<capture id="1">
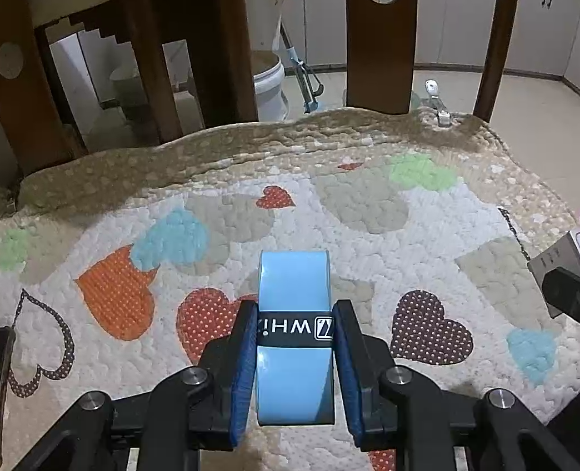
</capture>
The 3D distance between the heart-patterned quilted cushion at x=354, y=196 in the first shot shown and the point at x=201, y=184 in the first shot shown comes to 18 centimeters.
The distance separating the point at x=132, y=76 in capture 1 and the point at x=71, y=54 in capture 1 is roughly 44 centimeters.
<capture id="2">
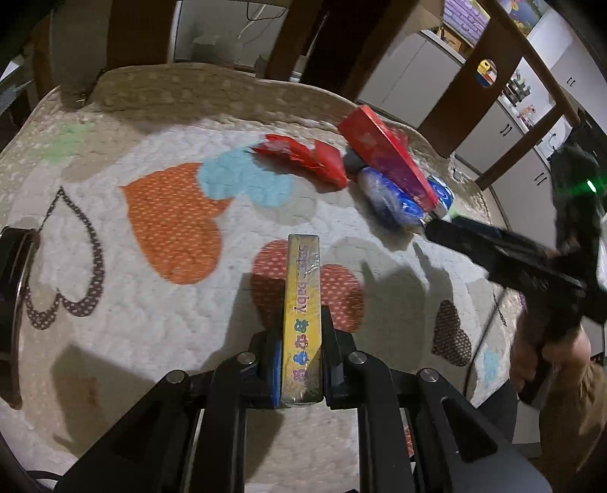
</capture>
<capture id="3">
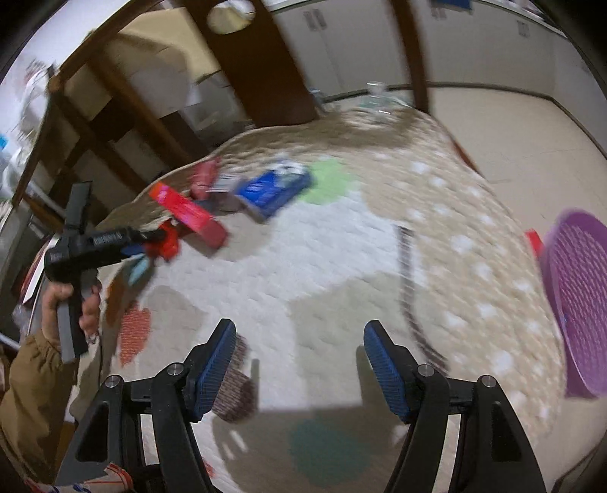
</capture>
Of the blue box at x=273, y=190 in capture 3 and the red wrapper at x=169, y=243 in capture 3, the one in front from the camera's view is the blue box.
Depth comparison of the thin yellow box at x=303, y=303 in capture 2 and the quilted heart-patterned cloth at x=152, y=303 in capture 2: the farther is the quilted heart-patterned cloth.
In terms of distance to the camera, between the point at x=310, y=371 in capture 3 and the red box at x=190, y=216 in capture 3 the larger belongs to the red box at x=190, y=216 in capture 3.
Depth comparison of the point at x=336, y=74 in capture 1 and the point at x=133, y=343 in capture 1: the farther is the point at x=336, y=74 in capture 1.
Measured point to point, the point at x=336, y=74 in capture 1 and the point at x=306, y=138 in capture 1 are 132 centimeters apart.
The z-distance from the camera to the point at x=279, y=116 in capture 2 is 24 centimeters.
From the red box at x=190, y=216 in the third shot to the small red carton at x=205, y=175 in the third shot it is 7 centimeters.
